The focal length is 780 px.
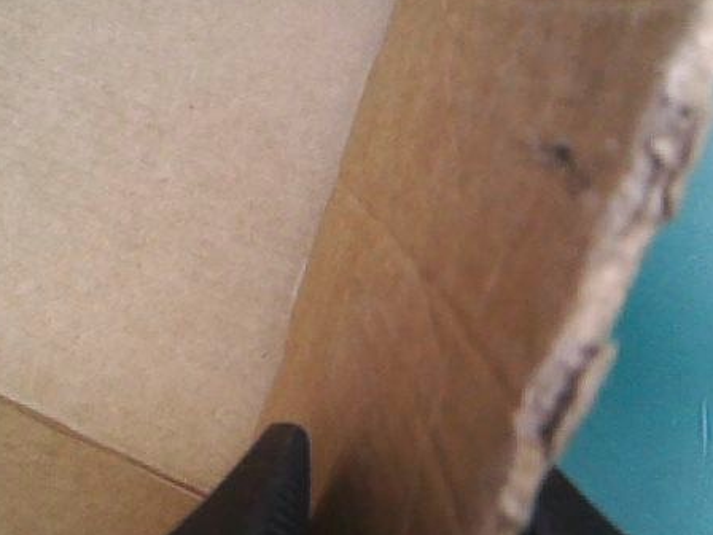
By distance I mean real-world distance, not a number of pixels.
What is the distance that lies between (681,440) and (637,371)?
1.7 centimetres

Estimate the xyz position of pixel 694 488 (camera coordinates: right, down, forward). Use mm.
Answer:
(74, 48, 170)

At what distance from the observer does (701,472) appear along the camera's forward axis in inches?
6.65

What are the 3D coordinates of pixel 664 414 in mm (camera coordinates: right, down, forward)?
(67, 32, 170)

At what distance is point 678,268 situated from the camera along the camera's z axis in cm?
16.5

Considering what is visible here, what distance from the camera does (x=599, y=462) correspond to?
0.176 m

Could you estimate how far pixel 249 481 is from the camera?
98mm

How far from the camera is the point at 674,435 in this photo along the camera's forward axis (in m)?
0.170

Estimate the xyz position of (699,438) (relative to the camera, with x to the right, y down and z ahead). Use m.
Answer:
(0.074, 0.037, 0.168)

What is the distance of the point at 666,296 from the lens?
16.6cm

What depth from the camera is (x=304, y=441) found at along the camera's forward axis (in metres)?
0.111

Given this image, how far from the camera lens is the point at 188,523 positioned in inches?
3.51

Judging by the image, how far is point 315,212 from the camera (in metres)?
0.177
